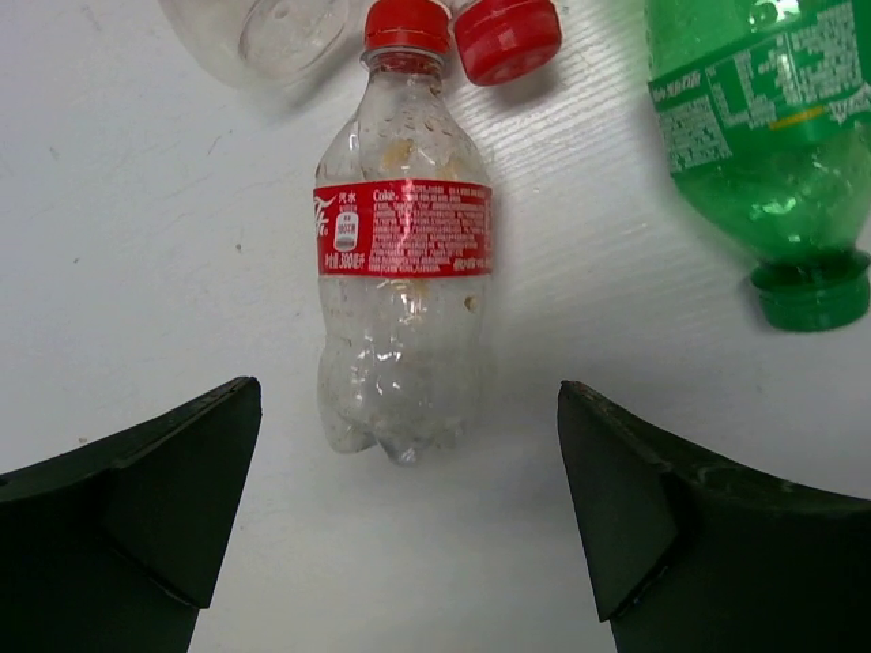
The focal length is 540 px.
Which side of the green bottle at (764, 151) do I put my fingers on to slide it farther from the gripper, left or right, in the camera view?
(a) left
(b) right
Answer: (a)
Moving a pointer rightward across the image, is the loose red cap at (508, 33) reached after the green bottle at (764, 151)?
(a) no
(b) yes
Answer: (a)
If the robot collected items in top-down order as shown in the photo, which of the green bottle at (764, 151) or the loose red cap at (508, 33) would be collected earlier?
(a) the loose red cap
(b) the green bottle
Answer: (a)
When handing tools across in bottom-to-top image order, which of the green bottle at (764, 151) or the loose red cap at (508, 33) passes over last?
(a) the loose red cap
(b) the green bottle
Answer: (a)
